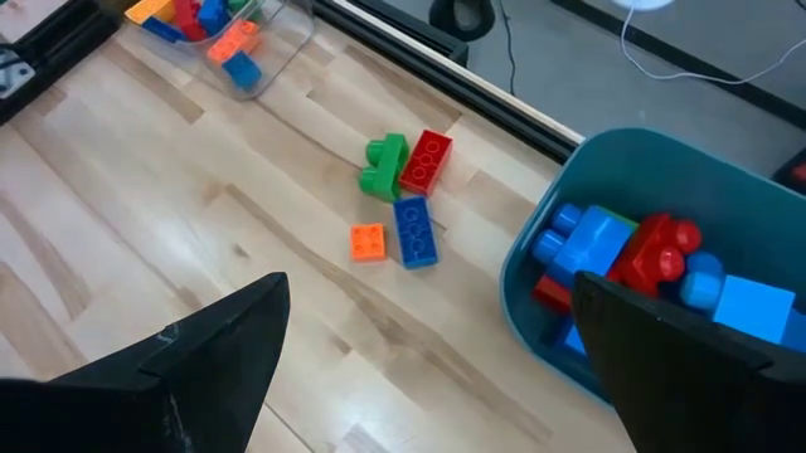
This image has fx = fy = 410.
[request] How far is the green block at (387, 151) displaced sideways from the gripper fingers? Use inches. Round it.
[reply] That's 1 inch to the left.
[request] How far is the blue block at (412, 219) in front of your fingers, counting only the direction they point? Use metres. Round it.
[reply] About 0.27 metres.
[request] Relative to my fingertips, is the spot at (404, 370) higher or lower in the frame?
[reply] In the frame, the spot at (404, 370) appears lower than the fingertips.
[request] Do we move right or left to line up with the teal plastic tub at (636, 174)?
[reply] Right, as far as I can tell.
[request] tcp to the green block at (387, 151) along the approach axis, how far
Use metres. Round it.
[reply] Around 0.31 metres forward.
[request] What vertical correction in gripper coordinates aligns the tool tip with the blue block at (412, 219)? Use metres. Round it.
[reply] Go 0.08 metres down.
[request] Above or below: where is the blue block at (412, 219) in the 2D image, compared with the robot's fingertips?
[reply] In the 2D image, the blue block at (412, 219) is above the robot's fingertips.
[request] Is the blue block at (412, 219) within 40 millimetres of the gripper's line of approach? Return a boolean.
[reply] False
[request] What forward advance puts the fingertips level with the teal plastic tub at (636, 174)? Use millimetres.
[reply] Estimated 227 millimetres.
